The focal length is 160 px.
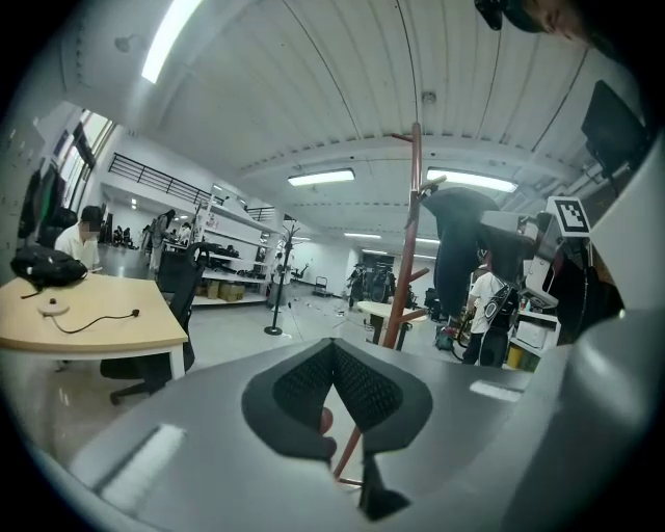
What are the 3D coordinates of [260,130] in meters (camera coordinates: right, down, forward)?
(-0.990, -1.860, 1.694)

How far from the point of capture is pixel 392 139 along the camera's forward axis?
1533 millimetres

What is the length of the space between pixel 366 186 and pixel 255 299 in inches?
130.59

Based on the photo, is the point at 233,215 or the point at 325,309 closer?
the point at 233,215

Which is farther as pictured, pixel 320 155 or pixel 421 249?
pixel 421 249

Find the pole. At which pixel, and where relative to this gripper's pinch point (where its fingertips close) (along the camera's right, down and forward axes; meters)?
(408, 240), offset (0.205, -0.115, 0.292)

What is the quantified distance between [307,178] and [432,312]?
605.0 centimetres

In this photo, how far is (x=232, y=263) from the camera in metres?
5.892

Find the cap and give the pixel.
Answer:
[457, 244]

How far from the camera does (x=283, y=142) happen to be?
1.949 meters

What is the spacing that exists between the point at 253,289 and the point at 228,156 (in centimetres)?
313.6

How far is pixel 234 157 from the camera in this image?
2.333 metres

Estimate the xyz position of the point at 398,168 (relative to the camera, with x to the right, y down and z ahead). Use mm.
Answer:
(1046, -1468, 2116)

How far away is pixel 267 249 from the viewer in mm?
3776

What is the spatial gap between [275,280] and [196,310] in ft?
5.537

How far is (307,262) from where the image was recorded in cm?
654.8

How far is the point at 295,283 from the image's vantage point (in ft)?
21.934

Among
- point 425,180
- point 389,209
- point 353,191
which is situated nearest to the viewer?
point 425,180

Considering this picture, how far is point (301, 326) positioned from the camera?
2.774 m
